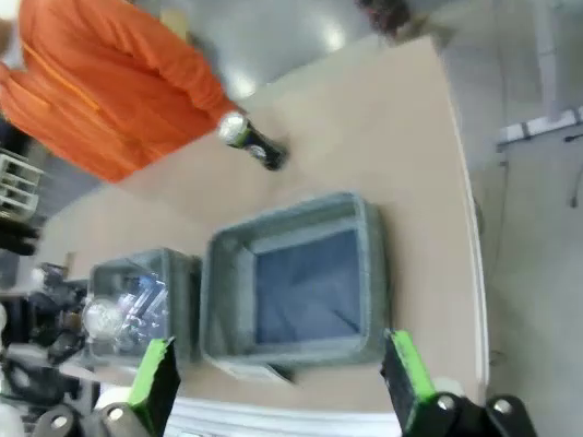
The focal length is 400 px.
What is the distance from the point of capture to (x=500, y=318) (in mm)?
1143

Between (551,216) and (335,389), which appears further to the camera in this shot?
(551,216)

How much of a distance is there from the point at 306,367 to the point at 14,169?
6.071m

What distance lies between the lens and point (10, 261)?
4175mm

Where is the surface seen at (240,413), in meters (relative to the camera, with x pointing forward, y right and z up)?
(0.763, -0.106, -0.417)

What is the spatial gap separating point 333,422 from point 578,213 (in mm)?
1060

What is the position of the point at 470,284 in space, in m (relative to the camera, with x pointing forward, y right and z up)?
(0.460, 0.228, -0.082)

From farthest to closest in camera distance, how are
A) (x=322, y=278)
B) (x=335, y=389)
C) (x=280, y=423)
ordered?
(x=280, y=423), (x=322, y=278), (x=335, y=389)

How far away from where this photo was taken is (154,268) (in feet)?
2.485

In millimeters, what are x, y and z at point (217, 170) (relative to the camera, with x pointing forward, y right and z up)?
(835, -159, 104)

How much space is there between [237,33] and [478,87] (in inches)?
80.68

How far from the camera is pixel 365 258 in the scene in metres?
0.468

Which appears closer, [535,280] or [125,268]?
[125,268]

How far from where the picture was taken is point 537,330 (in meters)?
1.050

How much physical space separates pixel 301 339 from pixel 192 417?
46.9 cm

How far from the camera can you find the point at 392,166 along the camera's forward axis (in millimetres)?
582

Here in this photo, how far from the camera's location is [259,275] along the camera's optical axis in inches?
26.05

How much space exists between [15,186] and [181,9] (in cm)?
354.7

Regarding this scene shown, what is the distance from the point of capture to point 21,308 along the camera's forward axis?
15.78 inches

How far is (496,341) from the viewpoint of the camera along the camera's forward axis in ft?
3.699

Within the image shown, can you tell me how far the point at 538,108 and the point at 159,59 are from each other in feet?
4.345

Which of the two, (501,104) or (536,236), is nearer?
(536,236)

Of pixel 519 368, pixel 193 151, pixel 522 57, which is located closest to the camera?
pixel 193 151
